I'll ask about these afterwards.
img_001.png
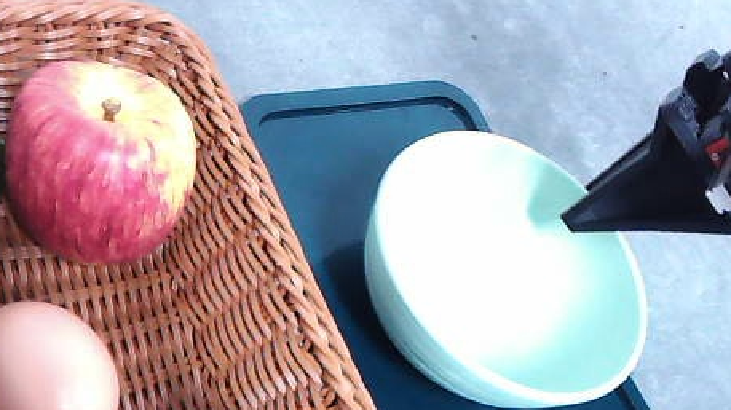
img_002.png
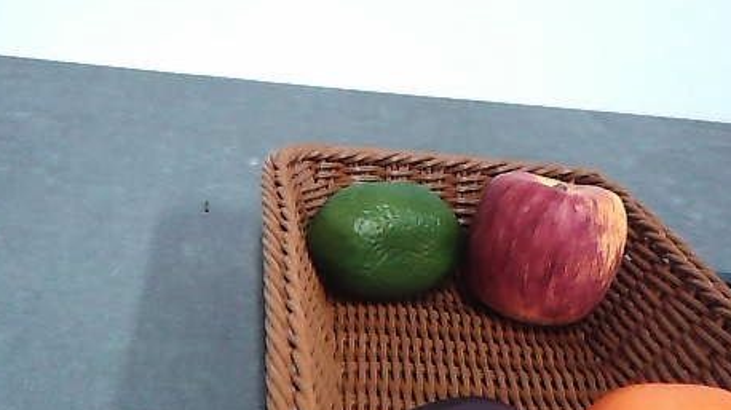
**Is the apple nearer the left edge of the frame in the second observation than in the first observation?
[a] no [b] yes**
[a]

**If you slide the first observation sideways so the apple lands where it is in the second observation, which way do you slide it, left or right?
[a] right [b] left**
[a]

